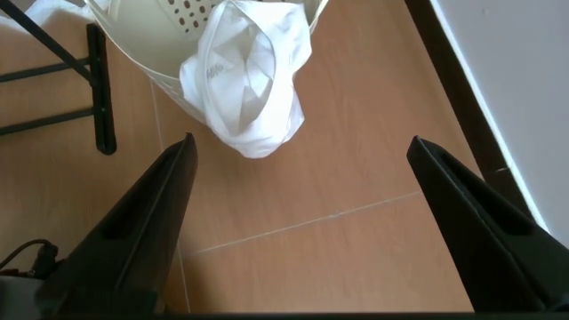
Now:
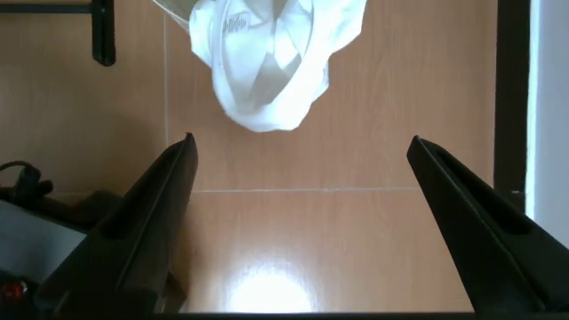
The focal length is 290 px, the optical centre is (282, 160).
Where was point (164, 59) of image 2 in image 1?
[160, 136]
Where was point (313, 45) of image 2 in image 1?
[278, 68]
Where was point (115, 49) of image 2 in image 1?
[115, 139]
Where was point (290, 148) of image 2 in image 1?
[286, 186]
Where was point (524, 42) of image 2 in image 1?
[452, 52]
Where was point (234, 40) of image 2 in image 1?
[217, 82]
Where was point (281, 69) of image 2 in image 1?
[259, 98]
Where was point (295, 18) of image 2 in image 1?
[260, 54]
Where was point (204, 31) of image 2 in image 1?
[192, 81]
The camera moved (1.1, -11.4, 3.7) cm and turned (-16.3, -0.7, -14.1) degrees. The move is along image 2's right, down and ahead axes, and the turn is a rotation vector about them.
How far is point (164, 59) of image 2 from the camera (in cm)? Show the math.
Match in image 1: (160, 136)
Lens distortion: small
Without the rotation = (160, 136) rotated by (16.3, 0.7, 14.1) degrees = (175, 18)
Disparity in y = 18 - 59 = -41 px
Pixels from centre = 18 - 160 = -142 px
Depth = (focal length * move down - pixels from centre * move ahead) / disparity = (290 * (-11.4) - (-142) * 3.7) / (-41) = (-3306 - (-525.4)) / (-41) = -2780.6 / (-41) = 67.8 cm
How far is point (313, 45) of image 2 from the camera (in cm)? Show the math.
Match in image 1: (278, 68)
Lens distortion: small
Without the rotation = (278, 68) rotated by (16.3, 0.7, 14.1) degrees = (318, -31)
Disparity in y = -31 - 45 = -76 px
Pixels from centre = -31 - 160 = -191 px
Depth = (focal length * move down - pixels from centre * move ahead) / disparity = (290 * (-11.4) - (-191) * 3.7) / (-76) = (-3306 - (-706.7)) / (-76) = -2599.3 / (-76) = 34.2 cm
